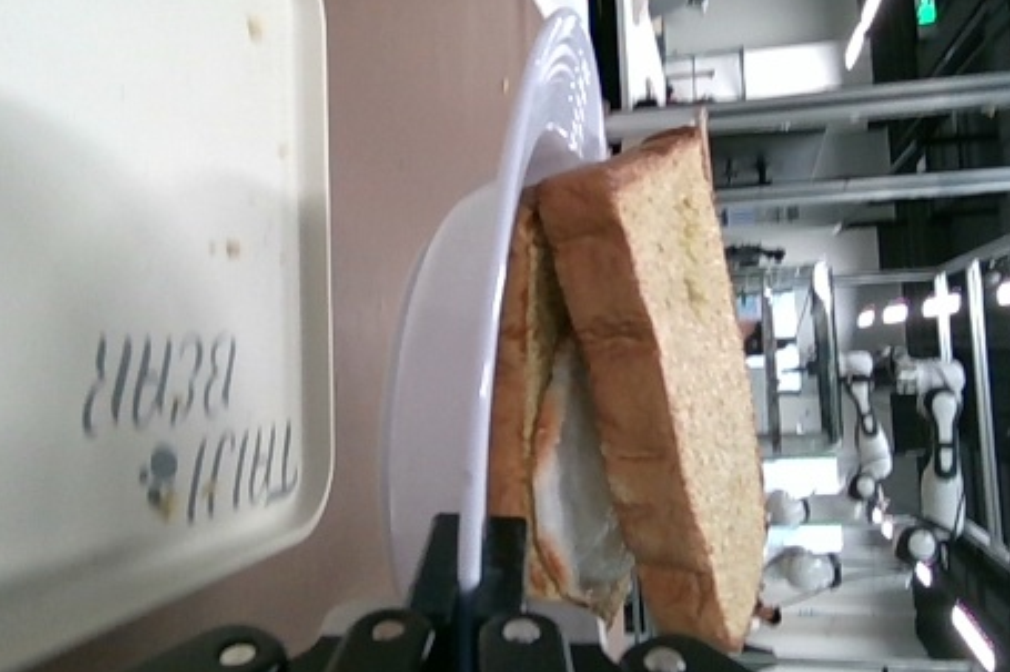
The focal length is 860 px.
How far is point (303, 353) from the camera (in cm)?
39.1
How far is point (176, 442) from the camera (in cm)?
30.2
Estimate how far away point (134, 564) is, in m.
0.28
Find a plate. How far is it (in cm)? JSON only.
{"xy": [442, 367], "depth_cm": 18.3}
